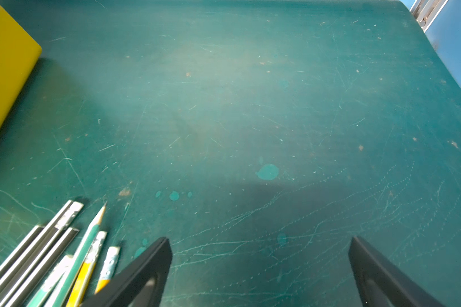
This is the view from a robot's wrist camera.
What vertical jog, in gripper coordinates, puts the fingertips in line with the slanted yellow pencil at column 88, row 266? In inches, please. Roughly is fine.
down by 2

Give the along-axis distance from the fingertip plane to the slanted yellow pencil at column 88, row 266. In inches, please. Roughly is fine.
1

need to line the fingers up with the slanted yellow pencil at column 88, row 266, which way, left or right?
left

